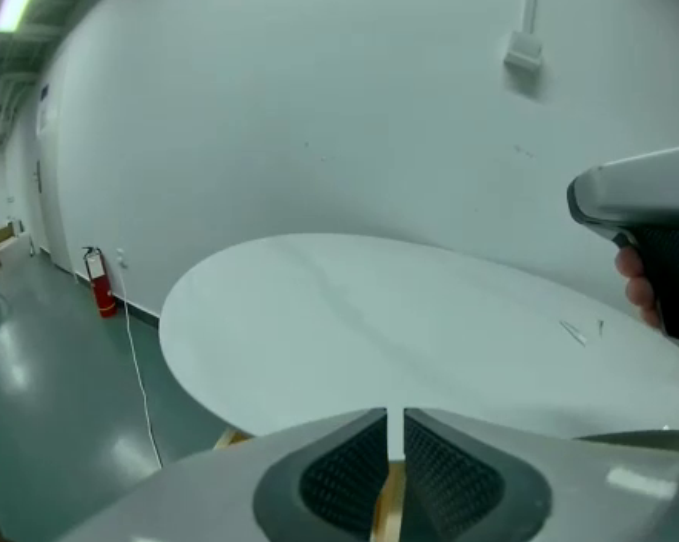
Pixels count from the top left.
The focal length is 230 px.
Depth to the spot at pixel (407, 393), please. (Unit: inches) roughly 6.8 inches
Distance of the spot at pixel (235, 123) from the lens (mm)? roughly 673 millimeters
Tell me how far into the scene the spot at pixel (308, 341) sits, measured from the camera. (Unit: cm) roughly 22.8 centimeters
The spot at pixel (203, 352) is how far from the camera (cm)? roughly 20.1 centimeters
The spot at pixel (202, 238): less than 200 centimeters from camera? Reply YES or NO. YES
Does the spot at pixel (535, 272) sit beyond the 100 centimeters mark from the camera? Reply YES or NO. NO
